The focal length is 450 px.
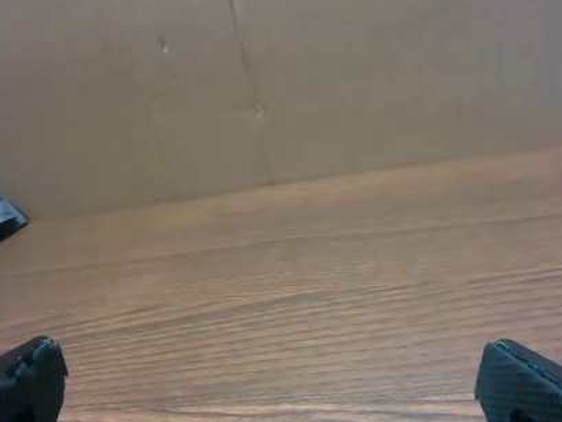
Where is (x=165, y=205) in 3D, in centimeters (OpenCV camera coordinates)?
(-17.3, -0.8, 66.6)

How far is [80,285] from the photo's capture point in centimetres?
50.9

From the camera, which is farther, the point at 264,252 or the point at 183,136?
the point at 183,136

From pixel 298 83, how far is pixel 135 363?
38.7 centimetres

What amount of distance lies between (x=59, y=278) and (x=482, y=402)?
536 mm

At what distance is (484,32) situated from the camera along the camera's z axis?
1.739 feet

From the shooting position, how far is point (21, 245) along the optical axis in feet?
2.11

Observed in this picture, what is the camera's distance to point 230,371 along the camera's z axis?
34.8cm

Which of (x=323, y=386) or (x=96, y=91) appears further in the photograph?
(x=96, y=91)

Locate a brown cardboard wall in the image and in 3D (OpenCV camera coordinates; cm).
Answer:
(275,65), at (-0.7, -18.8, 57.0)

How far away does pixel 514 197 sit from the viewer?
0.49 meters

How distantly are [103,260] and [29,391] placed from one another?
0.50 m

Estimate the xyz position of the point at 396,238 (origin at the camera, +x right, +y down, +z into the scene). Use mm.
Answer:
(120, 28, 468)

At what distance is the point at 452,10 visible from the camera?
1.714ft

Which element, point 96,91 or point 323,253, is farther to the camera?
point 96,91

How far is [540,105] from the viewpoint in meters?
0.56

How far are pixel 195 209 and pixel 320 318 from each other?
1.016 ft

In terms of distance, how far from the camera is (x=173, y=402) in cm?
33.1
